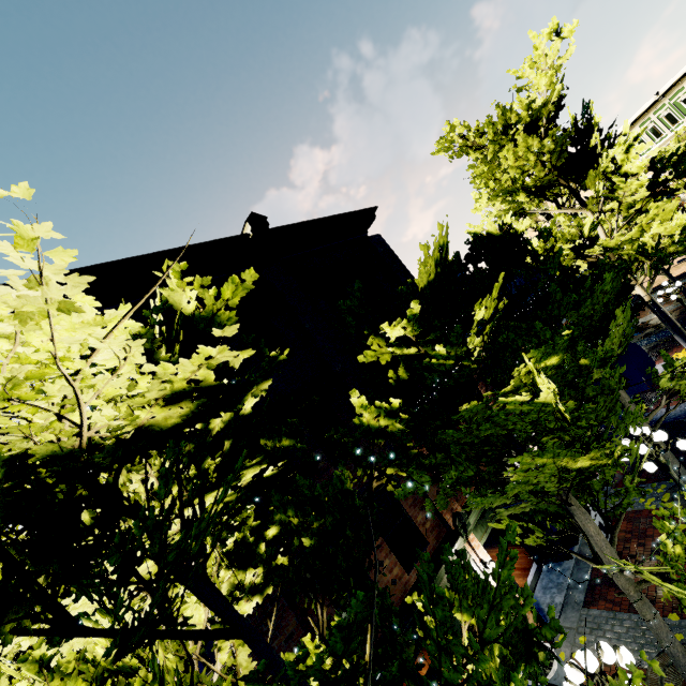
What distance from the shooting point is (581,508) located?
684cm

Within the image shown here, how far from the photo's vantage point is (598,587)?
9.69m

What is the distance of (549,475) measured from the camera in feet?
19.9

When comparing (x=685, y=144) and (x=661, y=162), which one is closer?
(x=661, y=162)

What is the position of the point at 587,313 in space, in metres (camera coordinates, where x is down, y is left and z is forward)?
(-0.85, -7.07, 9.90)

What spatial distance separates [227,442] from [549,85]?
21553mm

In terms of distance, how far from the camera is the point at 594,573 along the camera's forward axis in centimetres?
1016

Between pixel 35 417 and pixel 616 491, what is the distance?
940 cm

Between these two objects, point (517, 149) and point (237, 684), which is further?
point (517, 149)

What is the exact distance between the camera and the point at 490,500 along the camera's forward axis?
6410mm

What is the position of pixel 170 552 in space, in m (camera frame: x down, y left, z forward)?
(1.13, 0.93, 1.85)

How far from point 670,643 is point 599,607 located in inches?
122

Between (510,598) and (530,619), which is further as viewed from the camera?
(530,619)

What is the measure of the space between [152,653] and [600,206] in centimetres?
2118

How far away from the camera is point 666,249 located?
14961 millimetres

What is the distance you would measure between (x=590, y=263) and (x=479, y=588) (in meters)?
52.9

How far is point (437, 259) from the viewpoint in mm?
7410

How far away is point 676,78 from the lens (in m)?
32.3

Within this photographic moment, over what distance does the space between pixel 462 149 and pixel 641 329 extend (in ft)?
38.8

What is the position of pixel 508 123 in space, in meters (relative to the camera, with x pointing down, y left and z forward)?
(-10.13, -7.65, 15.85)

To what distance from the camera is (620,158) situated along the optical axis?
14.3 m

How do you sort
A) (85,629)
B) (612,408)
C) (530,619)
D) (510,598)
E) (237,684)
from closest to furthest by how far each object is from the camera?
(237,684) → (510,598) → (85,629) → (612,408) → (530,619)

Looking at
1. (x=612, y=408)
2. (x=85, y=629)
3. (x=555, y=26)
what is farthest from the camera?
(x=555, y=26)
